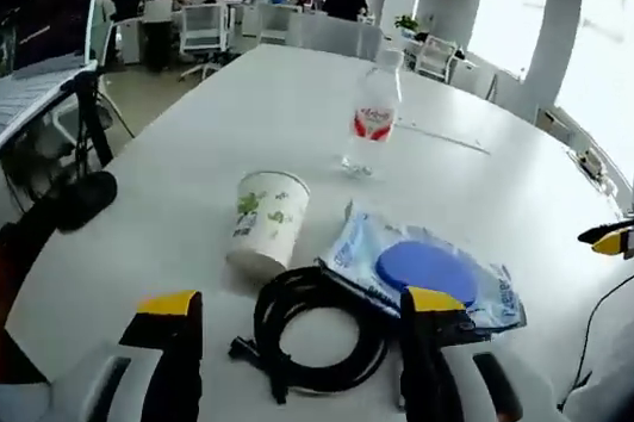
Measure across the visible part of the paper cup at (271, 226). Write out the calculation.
True size ≈ 5.3 cm
Opposite edges: (236, 221), (299, 231)
Apparent size = sqrt((299 - 236)^2 + (231 - 221)^2) = 64 px
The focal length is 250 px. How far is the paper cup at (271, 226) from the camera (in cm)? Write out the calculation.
Distance = focal length * true size / apparent size = 250 * 5.3 / 64 = 20.7 cm
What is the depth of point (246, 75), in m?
0.608
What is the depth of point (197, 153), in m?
0.341
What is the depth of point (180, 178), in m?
0.298
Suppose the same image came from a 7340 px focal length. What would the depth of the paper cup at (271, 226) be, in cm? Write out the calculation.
Distance = focal length * true size / apparent size = 7340 * 5.3 / 64 = 607.8 cm
